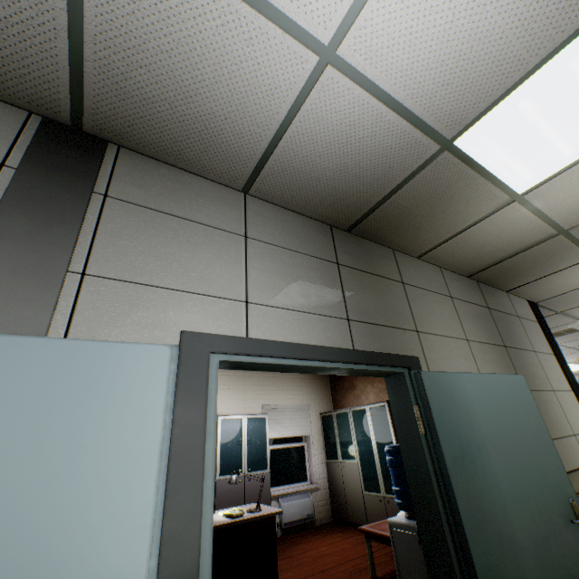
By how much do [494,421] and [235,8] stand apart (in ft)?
10.1

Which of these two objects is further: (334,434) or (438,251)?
(334,434)

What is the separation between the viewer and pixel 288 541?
5.40m

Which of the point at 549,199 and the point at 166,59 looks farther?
the point at 549,199

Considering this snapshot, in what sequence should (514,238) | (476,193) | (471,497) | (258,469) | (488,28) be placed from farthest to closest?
(258,469) > (514,238) > (476,193) > (471,497) > (488,28)

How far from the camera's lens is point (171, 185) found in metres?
1.81

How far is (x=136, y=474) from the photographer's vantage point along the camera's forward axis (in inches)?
37.5

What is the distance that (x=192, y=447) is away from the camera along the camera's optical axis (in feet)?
4.07

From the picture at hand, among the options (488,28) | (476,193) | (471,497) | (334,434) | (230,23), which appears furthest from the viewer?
(334,434)

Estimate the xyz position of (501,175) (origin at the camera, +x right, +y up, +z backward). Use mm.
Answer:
(1584, 848, -2162)

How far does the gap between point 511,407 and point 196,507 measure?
2.63m

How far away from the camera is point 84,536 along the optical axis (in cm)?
84

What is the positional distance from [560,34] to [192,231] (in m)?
2.11

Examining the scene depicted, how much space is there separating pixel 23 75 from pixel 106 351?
1399mm

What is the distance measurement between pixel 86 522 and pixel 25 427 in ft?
1.11

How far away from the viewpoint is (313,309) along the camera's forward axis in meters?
2.00

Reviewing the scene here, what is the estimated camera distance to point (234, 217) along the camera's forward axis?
6.50ft

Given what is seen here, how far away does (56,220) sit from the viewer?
1.35 meters

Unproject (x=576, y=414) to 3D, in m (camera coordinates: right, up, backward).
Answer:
(3.58, -1.56, -3.61)

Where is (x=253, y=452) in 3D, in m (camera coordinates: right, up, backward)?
(-0.70, -3.20, -5.67)

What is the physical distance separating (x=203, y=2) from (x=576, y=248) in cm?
411

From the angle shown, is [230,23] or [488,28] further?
[488,28]

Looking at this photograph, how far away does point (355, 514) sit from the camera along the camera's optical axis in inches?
231
